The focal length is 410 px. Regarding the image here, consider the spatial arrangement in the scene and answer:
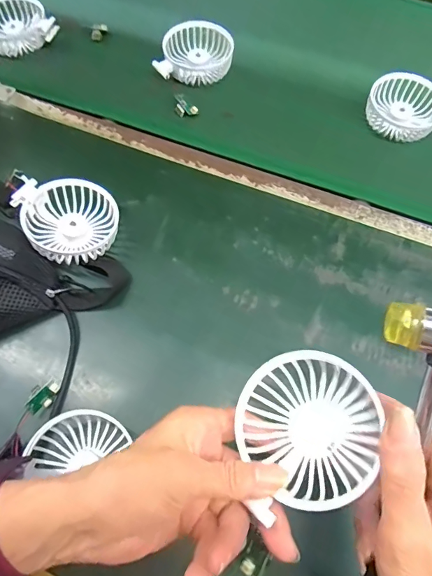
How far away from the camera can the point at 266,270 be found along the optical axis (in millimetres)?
418

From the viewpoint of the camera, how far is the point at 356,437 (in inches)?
10.35

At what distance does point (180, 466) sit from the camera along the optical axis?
224mm

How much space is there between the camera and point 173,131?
512 millimetres

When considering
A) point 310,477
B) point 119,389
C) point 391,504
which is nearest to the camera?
point 391,504

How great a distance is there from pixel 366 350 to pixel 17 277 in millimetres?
329

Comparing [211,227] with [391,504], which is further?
[211,227]

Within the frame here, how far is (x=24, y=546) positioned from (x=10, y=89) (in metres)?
0.501

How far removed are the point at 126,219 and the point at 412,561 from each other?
1.199ft

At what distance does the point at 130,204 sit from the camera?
0.442 metres

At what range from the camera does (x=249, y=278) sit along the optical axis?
0.415 m

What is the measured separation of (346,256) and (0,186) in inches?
14.53

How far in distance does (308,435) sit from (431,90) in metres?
0.458

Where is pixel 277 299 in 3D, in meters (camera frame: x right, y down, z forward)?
(0.061, 0.011, 0.405)

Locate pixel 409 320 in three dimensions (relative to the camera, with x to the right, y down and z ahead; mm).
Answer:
(99, 17, 208)

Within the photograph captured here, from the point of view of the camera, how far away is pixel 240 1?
0.703m

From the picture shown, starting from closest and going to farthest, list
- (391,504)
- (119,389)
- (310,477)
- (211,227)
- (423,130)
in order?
(391,504) < (310,477) < (119,389) < (211,227) < (423,130)

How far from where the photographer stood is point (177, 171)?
0.463 meters

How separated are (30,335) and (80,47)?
0.401 m

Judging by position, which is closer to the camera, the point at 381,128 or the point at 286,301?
the point at 286,301

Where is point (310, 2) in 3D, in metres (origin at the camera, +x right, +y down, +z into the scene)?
(0.153, -0.464, 0.663)

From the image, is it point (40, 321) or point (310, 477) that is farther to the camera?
point (40, 321)

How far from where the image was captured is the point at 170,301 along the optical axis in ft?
1.321
